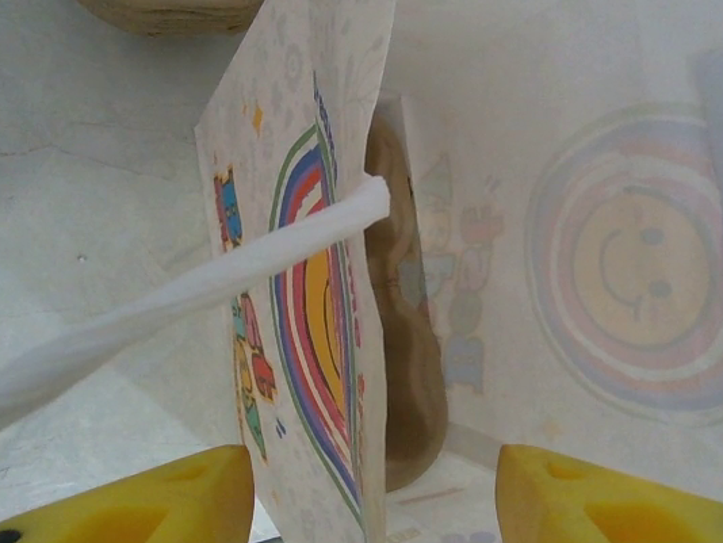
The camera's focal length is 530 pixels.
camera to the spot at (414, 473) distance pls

29.2 cm

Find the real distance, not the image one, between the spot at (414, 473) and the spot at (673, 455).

13.8 cm

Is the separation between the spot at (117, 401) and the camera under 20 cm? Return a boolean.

False

